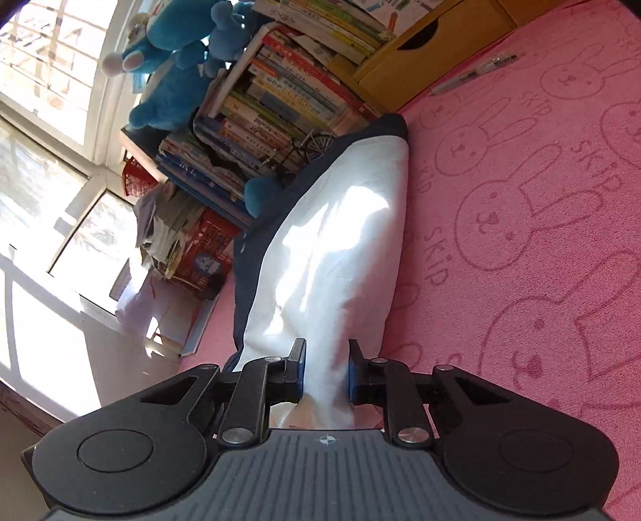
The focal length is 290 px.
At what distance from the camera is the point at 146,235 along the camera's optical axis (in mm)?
658

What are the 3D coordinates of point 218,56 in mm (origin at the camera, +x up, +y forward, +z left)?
(362, 377, 178)

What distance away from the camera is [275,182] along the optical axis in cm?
52.6

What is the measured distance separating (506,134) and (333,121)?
0.974 feet

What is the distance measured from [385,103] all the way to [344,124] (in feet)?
0.238

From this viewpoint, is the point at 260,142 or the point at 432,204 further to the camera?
the point at 260,142

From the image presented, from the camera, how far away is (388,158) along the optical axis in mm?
244

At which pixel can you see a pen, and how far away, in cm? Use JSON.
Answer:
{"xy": [472, 73], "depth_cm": 27.0}

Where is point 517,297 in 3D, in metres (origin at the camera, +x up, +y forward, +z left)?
(-0.011, 0.140, -0.102)

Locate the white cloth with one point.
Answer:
(332, 249)

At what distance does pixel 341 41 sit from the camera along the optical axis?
0.366 meters

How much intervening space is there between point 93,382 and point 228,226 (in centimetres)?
54.9

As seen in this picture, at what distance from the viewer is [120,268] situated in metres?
0.761

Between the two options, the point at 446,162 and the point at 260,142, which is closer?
the point at 446,162

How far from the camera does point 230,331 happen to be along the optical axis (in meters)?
0.496

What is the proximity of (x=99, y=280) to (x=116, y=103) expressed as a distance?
0.513 meters

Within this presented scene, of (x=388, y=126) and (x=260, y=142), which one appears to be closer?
(x=388, y=126)

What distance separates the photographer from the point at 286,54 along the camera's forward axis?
0.340 meters

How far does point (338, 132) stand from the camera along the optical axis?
431 millimetres
